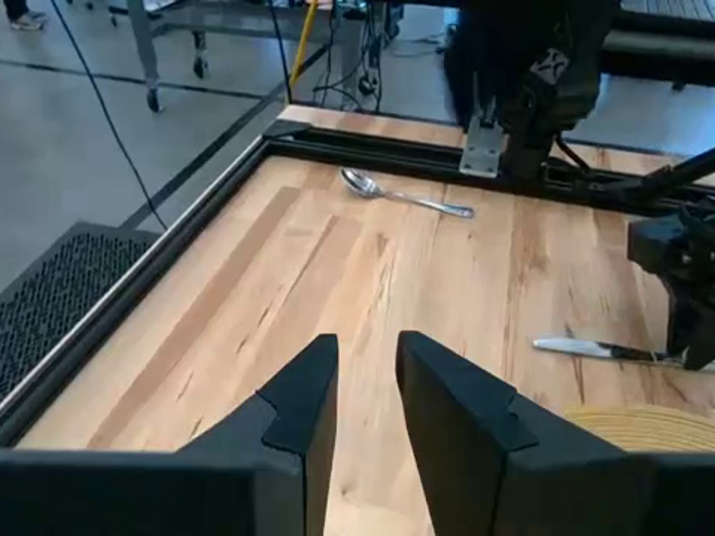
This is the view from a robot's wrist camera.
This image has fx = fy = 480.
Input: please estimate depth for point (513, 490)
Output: Estimated at 0.06 m.
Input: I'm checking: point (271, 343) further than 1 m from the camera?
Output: No.
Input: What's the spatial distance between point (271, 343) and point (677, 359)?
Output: Estimated: 0.38 m.
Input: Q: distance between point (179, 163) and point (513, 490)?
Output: It's about 2.46 m.
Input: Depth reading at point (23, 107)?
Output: 2.70 m, roughly.
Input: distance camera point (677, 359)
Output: Approximately 0.46 m.
